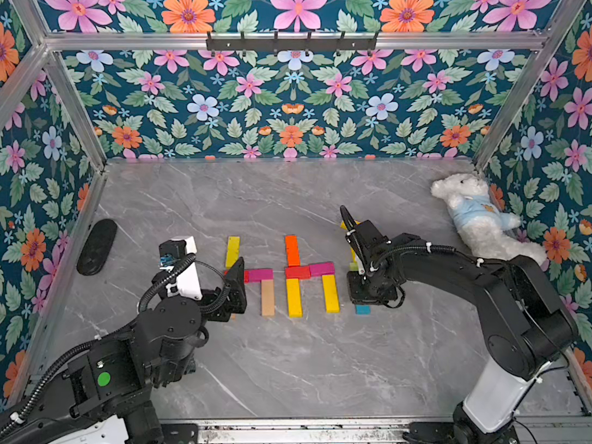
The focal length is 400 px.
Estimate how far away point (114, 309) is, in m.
0.933
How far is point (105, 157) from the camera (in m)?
1.267
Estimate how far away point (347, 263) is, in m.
0.995
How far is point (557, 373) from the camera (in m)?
0.838
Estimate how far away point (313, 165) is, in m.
1.220
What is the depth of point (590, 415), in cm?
83.5
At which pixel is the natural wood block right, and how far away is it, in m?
(268, 286), 0.953 m
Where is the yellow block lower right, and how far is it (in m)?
(293, 286), 0.952 m
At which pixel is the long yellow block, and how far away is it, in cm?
(233, 245), 102.5 cm
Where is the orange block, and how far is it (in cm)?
(292, 247), 102.6 cm
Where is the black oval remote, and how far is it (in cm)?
(93, 255), 98.0 cm
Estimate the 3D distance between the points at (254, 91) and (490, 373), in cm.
82.6
